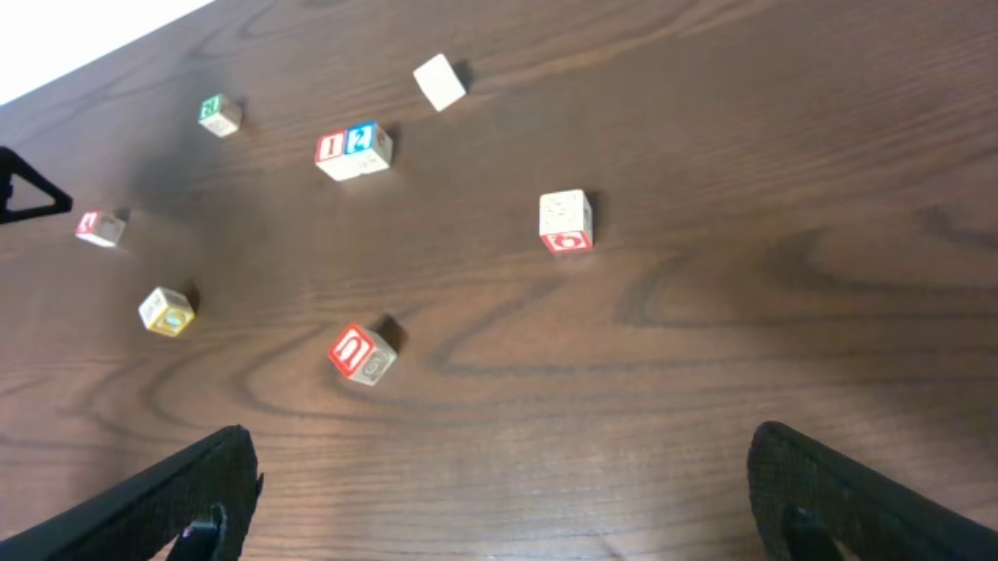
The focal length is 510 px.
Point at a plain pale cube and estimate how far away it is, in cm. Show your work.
Pixel: (442, 86)
Edge pixels: (426, 63), (452, 102)
Apparent span = sqrt((452 - 426)^2 + (102 - 63)^2) = 47 px
Actual span ≈ 3.8 cm
Depth = focal length * actual span / apparent span = 510 * 3.8 / 47 = 41.2 cm
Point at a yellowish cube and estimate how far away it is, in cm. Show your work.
Pixel: (164, 310)
Edge pixels: (149, 296), (183, 330)
Apparent span = sqrt((183 - 149)^2 + (330 - 296)^2) = 48 px
Actual span ≈ 4.2 cm
Depth = focal length * actual span / apparent span = 510 * 4.2 / 48 = 44.6 cm
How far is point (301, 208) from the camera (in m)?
0.47
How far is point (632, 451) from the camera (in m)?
0.29
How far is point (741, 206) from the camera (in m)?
0.32
